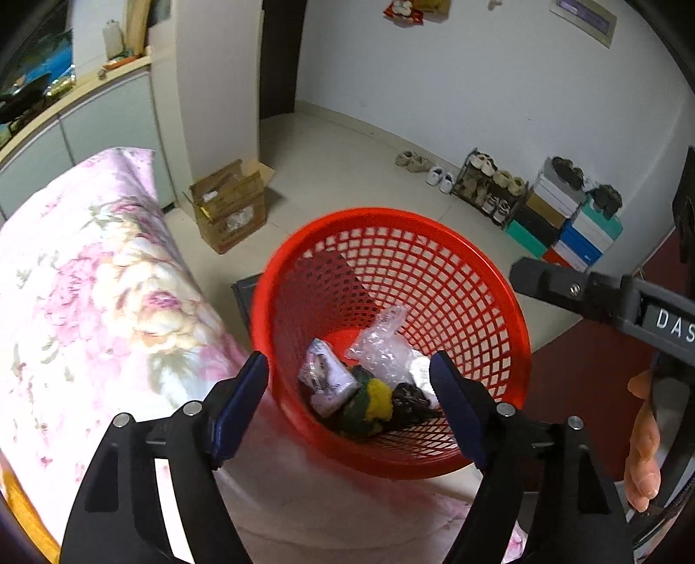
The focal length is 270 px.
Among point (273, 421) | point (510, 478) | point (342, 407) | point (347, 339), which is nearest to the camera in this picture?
point (510, 478)

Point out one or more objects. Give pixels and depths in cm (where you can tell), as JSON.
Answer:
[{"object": "red mesh basket", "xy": [435, 243]}, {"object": "clear plastic bag", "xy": [382, 343]}, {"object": "dark bag", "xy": [408, 397], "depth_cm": 22.3}, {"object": "shoe rack", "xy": [491, 187], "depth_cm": 129.7}, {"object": "cardboard box", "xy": [230, 204], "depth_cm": 85.9}, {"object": "pink floral quilt", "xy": [87, 304]}]

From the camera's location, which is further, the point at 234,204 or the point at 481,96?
the point at 481,96

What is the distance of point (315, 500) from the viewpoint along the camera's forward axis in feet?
0.289

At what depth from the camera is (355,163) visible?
1.484 m

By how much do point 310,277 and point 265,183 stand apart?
0.866m

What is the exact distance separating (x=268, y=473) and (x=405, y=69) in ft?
6.359

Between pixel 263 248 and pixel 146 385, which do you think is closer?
pixel 146 385

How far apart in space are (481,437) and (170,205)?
4.674 feet

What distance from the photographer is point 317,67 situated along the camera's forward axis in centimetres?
154.4

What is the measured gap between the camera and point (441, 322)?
0.273 meters

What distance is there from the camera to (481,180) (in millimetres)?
1315

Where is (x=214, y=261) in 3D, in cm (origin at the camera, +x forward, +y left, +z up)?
(94.8, 51.1, 10.5)

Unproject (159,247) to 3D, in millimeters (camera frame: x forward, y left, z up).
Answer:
(162, 139, 30)

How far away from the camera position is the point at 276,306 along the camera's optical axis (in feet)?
0.554

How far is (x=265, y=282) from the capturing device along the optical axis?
16.1cm

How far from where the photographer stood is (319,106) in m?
1.810

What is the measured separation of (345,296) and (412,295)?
2.84 inches
